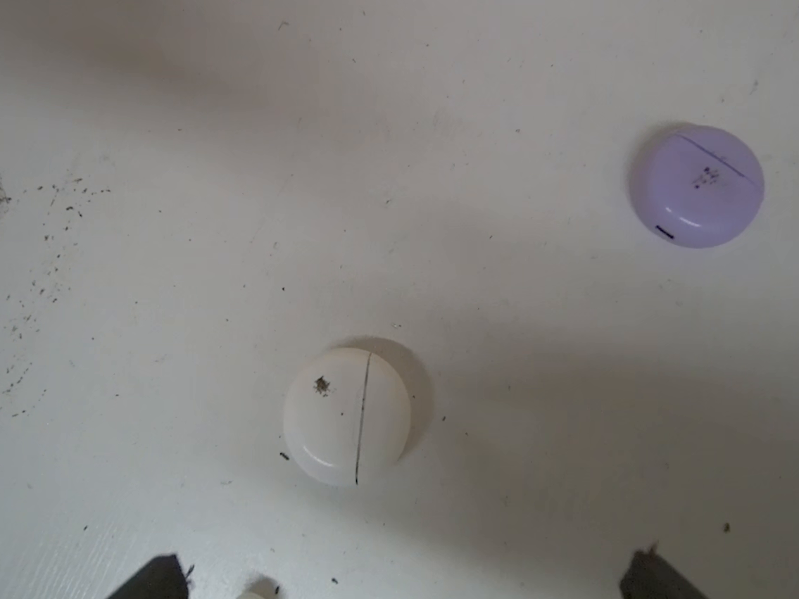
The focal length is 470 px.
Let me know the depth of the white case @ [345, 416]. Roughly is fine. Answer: 18 centimeters
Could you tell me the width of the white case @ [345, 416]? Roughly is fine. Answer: 5 centimeters
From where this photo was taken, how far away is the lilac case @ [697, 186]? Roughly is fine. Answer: 19 centimeters
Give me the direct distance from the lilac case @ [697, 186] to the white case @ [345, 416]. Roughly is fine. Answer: 17 centimeters
